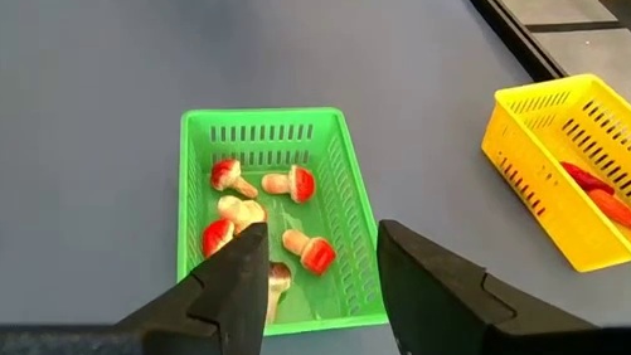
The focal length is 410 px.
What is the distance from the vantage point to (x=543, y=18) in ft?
7.164

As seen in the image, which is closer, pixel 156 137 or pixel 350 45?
pixel 156 137

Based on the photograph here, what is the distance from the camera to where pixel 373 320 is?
0.693 feet

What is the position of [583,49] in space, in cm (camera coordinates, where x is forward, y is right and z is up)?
(207.4, 129.1, 61.9)

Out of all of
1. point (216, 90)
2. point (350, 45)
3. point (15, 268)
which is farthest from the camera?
point (350, 45)

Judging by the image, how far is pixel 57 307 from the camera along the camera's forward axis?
23.7 cm

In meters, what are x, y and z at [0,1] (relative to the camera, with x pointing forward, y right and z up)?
(0.390, -0.326, 0.182)

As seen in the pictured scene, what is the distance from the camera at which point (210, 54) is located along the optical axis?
1.297ft

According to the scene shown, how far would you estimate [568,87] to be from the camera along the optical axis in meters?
0.371

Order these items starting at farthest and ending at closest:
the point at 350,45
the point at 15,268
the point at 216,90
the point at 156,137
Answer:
the point at 350,45 > the point at 216,90 > the point at 156,137 > the point at 15,268

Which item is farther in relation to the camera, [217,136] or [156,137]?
[156,137]

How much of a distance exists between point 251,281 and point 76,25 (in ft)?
1.389

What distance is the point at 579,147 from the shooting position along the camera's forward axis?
38.9 centimetres

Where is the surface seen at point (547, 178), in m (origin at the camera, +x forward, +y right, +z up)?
(0.315, 0.170, 0.000)

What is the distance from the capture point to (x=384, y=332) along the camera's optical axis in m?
0.267

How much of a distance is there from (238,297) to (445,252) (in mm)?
44

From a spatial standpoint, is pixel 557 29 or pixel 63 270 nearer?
pixel 63 270

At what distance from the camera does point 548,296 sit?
30.5 centimetres

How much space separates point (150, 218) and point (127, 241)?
2.2 cm

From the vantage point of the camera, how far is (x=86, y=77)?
1.147ft

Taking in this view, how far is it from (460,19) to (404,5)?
6.9 cm

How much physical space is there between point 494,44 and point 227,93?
1.041 feet

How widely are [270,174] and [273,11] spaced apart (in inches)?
9.19
